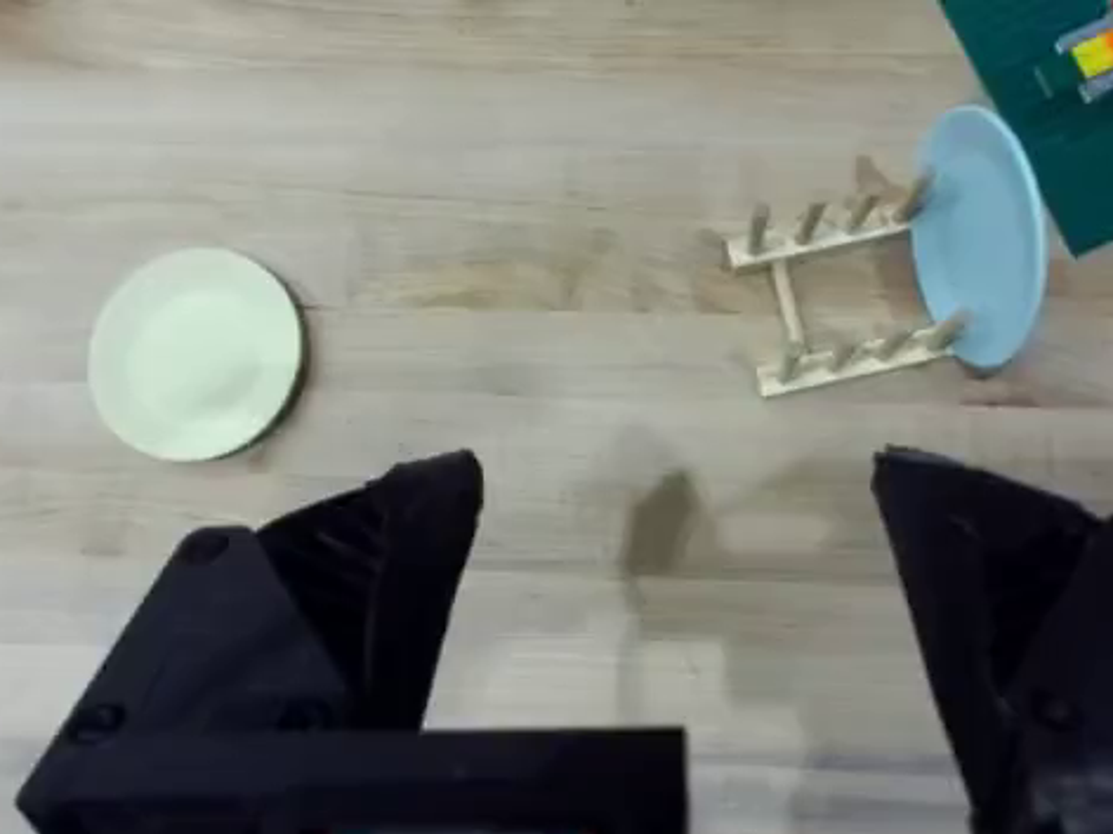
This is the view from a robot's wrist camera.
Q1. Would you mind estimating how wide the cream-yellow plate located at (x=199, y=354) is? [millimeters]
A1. around 120 millimeters

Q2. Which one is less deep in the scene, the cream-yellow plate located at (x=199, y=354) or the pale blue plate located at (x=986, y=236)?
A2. the pale blue plate

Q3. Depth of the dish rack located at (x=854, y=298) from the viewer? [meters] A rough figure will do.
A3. around 0.45 meters

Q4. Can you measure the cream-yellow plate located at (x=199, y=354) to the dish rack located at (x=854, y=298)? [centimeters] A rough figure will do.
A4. around 35 centimeters

